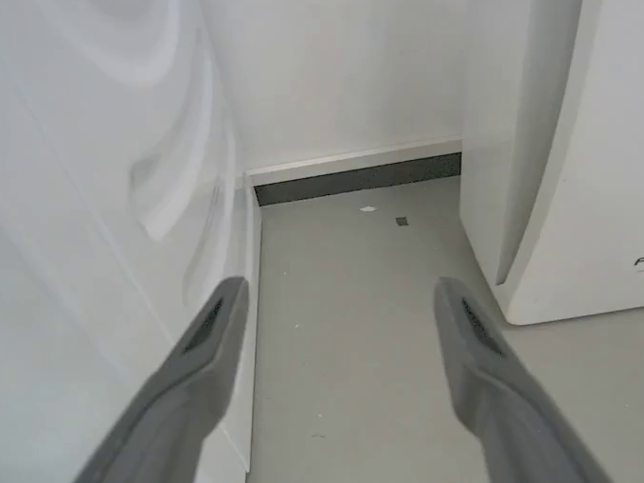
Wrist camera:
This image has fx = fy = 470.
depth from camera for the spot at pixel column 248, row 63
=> The spot at pixel column 248, row 63 sits about 66.0 centimeters away.
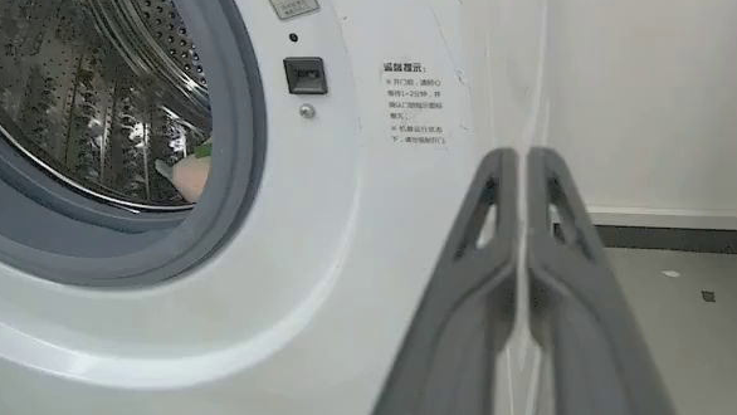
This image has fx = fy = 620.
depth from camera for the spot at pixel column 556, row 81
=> The spot at pixel column 556, row 81 sits about 81.7 centimeters away.
